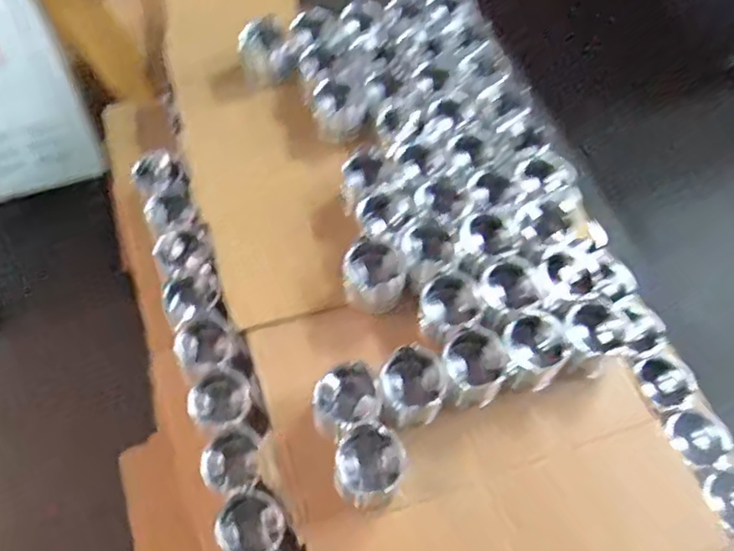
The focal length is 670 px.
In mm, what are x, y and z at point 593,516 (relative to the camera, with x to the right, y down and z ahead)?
(327, 347, 963)

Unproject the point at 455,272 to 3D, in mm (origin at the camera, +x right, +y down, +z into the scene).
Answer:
(136, -4, 1031)

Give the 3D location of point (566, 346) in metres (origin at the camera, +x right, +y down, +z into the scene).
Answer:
(0.298, 0.107, 1.000)

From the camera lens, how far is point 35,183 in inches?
61.70

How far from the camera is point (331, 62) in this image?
1287 millimetres

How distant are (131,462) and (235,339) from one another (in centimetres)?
28.9

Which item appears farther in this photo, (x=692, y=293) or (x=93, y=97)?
(x=93, y=97)

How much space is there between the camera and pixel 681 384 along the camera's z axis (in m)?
1.077

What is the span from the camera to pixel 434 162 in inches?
46.83

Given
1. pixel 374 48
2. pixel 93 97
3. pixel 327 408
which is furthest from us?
pixel 93 97

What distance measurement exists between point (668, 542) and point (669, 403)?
22.3 cm

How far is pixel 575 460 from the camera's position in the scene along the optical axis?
1000 millimetres

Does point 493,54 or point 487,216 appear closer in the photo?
point 487,216

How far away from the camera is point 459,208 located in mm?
1125

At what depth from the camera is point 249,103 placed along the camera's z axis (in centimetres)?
137.0

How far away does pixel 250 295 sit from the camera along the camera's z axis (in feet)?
3.688

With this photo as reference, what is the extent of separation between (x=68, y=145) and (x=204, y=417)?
86.8 centimetres

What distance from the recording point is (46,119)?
4.874ft

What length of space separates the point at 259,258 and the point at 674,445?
0.713 m

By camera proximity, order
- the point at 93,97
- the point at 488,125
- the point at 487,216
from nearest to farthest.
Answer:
1. the point at 487,216
2. the point at 488,125
3. the point at 93,97

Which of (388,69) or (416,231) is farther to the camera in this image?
(388,69)

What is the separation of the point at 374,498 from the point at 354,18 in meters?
0.931

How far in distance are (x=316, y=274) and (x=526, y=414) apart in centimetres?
40.1
